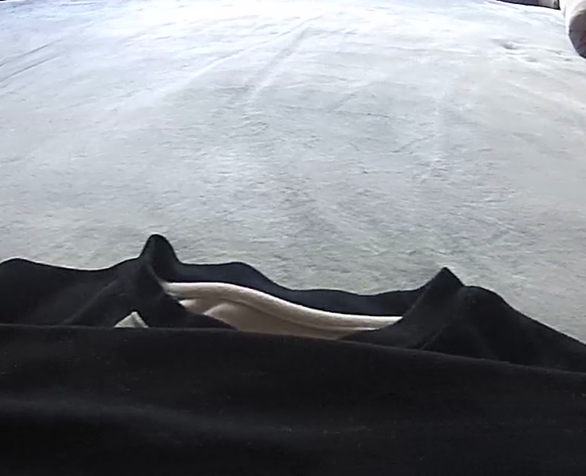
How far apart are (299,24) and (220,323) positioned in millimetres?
732

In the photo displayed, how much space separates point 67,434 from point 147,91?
1.571 ft

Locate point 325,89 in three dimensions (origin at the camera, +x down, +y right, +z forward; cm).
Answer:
(-14.8, 3.6, 58.6)

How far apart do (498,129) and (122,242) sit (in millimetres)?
338

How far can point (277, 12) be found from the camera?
3.257ft

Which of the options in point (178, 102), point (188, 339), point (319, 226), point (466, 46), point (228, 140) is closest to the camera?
point (188, 339)

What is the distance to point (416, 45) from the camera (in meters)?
0.773

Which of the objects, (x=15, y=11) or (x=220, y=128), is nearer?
(x=220, y=128)

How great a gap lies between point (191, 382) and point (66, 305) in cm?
9.7

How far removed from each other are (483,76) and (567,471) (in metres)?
0.545

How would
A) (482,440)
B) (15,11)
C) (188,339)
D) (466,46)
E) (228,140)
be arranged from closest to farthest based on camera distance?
(482,440) → (188,339) → (228,140) → (466,46) → (15,11)

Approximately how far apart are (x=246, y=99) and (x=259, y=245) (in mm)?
269

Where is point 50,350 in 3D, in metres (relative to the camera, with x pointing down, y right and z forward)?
(0.046, -0.103, 0.236)

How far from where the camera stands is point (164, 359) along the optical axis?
22.8 centimetres

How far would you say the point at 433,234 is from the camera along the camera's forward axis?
34.4 cm

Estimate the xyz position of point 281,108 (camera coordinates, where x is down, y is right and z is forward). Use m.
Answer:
(-0.117, -0.007, 0.532)

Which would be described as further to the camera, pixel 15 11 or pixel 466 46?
pixel 15 11

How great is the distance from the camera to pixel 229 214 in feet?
1.181

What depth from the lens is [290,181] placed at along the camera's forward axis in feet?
1.306

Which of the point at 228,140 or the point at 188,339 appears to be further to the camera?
the point at 228,140

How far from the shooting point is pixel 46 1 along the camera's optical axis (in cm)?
144.5

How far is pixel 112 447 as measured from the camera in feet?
0.626

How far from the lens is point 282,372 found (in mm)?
225
